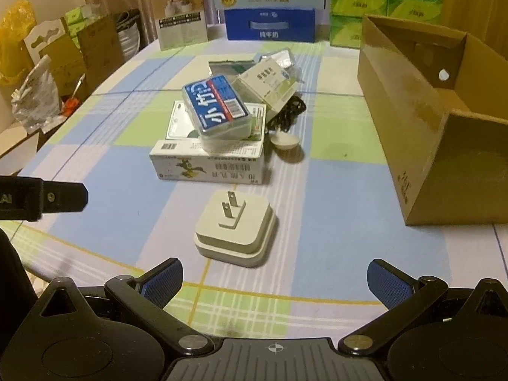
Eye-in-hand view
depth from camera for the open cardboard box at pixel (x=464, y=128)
170 mm.
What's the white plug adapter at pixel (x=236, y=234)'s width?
65 mm.
